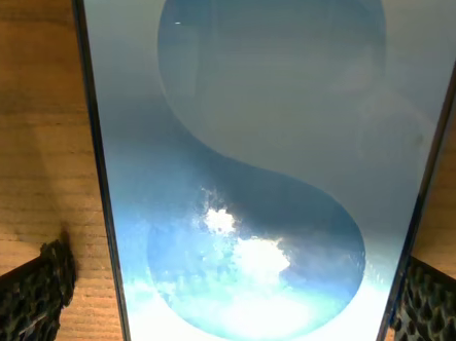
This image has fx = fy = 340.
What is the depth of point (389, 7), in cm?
6.4
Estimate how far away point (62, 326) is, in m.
0.109
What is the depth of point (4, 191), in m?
0.089
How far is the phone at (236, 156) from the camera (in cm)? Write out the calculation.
Real span: about 8.0 cm
Edges: (96, 156), (437, 156)
Span in the image = 437 - 96 = 341 px
Distance from the camera = focal length * real span / span in the image = 340 * 8.0 / 341 = 8.0 cm
